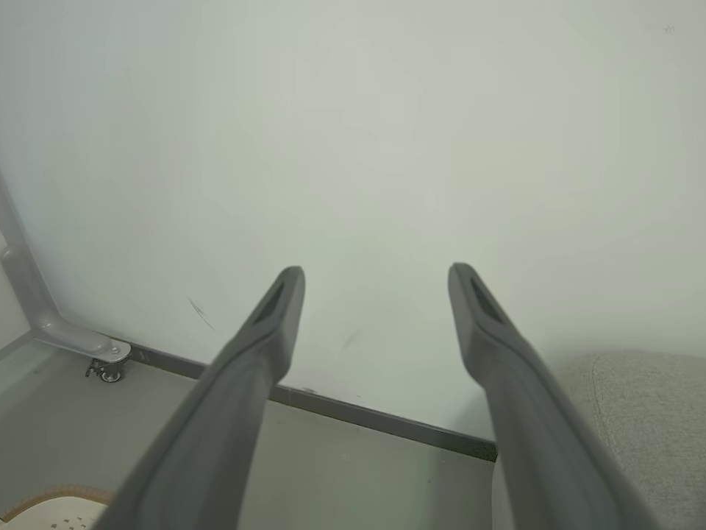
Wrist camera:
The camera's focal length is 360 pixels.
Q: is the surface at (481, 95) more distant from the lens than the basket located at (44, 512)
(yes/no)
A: no
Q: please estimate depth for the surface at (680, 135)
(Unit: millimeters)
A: 295
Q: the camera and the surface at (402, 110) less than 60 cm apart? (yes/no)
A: yes
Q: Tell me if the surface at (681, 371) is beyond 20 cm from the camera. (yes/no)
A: yes
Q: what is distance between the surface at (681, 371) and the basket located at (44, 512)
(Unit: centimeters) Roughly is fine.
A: 65
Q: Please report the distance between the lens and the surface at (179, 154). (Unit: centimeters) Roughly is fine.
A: 46
